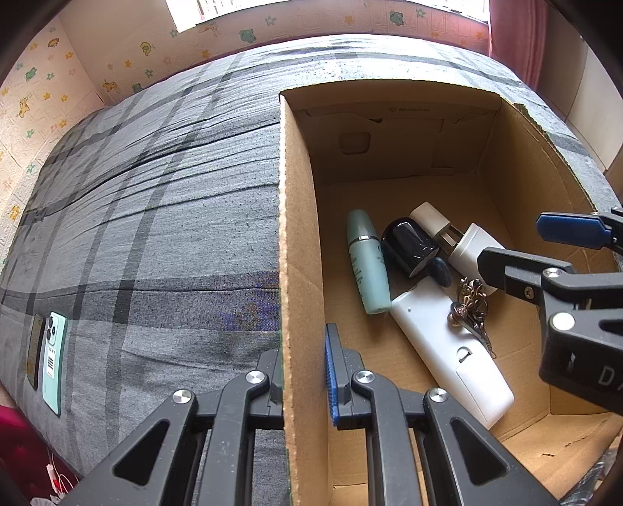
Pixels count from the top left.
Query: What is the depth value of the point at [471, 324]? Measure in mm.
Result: Estimated at 146 millimeters.
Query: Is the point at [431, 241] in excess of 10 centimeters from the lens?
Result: yep
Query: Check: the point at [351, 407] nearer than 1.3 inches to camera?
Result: nope
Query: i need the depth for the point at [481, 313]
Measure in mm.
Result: About 148 millimeters.
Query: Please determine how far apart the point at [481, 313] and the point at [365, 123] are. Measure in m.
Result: Best guess: 0.187 meters.
